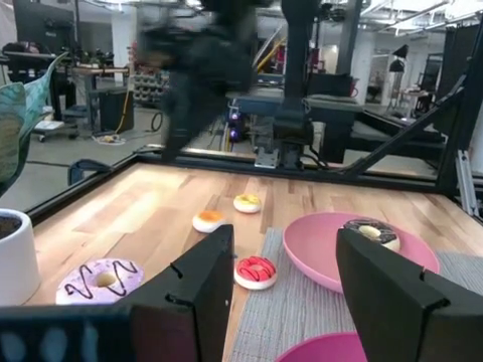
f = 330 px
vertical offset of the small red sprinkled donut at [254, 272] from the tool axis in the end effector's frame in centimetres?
down: 17.1
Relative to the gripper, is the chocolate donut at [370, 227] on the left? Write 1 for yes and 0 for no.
0
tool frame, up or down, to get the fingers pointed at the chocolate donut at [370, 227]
down
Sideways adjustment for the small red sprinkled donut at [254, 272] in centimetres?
left: 1.8
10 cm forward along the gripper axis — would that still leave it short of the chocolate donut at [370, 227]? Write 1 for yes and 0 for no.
1
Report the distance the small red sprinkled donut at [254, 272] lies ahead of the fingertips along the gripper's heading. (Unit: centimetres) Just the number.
22.7
